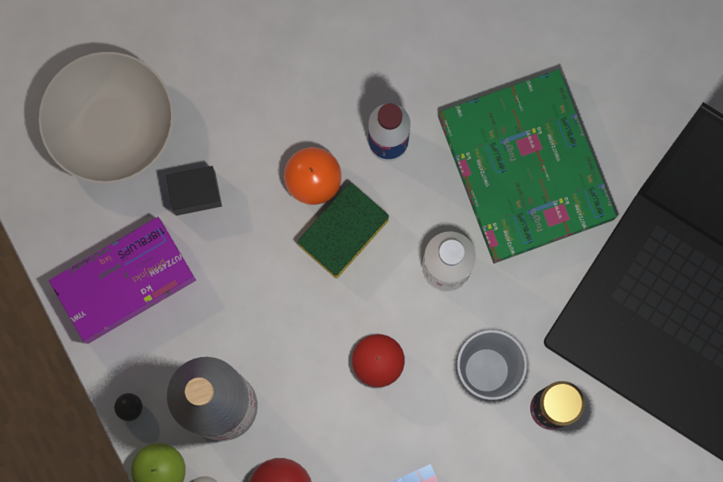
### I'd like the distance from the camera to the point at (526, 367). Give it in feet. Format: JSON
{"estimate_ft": 6.7}

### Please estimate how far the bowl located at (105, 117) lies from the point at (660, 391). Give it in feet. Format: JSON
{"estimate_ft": 2.6}

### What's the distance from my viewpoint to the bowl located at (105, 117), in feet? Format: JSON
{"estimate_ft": 7.2}

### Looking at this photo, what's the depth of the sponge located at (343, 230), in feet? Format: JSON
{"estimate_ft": 7.0}

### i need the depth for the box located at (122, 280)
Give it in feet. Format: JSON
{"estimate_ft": 6.9}

